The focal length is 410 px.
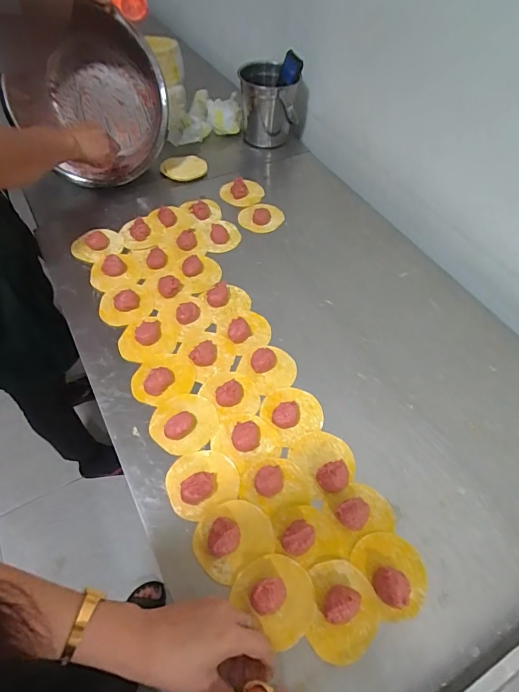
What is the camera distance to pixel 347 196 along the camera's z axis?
2.545 feet

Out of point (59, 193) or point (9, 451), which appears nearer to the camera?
point (59, 193)

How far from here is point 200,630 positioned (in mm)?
338

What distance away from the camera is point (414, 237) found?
1003mm

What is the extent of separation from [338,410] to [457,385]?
173 millimetres

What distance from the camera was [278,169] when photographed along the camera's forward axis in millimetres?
872

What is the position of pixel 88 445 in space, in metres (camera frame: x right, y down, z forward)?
(-0.468, 0.274, 1.117)

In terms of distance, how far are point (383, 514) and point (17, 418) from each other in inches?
49.32

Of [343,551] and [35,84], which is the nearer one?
[343,551]

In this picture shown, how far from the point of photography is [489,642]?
0.407 metres

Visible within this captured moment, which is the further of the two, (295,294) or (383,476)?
(295,294)

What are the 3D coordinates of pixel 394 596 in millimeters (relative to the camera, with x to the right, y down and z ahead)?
(135, 251, 409)

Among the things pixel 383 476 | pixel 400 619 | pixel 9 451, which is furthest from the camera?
pixel 9 451

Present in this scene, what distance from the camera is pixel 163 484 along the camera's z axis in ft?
1.593

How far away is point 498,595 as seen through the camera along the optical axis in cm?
43.2

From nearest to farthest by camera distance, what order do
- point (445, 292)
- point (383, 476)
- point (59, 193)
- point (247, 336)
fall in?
point (383, 476)
point (247, 336)
point (445, 292)
point (59, 193)

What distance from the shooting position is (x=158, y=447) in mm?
509

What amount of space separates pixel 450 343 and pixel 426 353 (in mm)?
44

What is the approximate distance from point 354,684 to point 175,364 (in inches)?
16.19

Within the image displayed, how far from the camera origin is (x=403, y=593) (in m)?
0.408

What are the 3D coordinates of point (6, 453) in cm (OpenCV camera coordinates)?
(-79.6, 33.8, 128.1)

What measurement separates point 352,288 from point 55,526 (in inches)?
41.89

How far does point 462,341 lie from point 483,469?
0.631 ft
